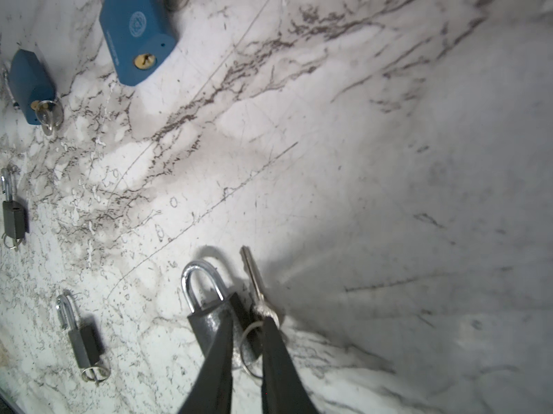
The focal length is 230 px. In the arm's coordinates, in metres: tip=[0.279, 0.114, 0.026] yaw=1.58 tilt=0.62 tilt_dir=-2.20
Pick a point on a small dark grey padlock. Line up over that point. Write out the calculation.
Small dark grey padlock: pixel (211, 319)
Spot straight below the gripper: (261, 313)
Offset right in the picture ≈ -0.021 m
Offset up in the picture ≈ -0.005 m
Picture right, in the arm's axes = (cos(yaw), sin(yaw)) = (cos(1.58), sin(1.58)) = (-0.009, 1.000)
Picture up, in the arm's axes = (-sin(yaw), cos(yaw)) = (-1.000, -0.009)
Move = offset right × picture right + offset up × picture up = -0.021 × (-0.009, 1.000) + (-0.005) × (-1.000, -0.009) = (0.005, -0.021) m
Target = tip + move = (0.279, 0.114) + (0.005, -0.021) = (0.284, 0.093) m
Distance to move = √(0.005² + (-0.021)²) = 0.022 m
Lined up before the move (within 0.02 m)? 0.022 ≥ 0.02, so no
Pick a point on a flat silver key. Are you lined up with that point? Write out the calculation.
Flat silver key: pixel (253, 276)
Spot straight below the gripper: (261, 313)
Offset right in the picture ≈ -0.005 m
Offset up in the picture ≈ 0.015 m
Picture right, in the arm's axes = (cos(yaw), sin(yaw)) = (cos(1.58), sin(1.58)) = (-0.009, 1.000)
Picture up, in the arm's axes = (-sin(yaw), cos(yaw)) = (-1.000, -0.009)
Move = offset right × picture right + offset up × picture up = -0.005 × (-0.009, 1.000) + 0.015 × (-1.000, -0.009) = (-0.015, -0.005) m
Target = tip + move = (0.279, 0.114) + (-0.015, -0.005) = (0.264, 0.109) m
Distance to move = √((-0.015)² + (-0.005)²) = 0.016 m
Lined up (within 0.02 m)? 0.016 < 0.02, so yes
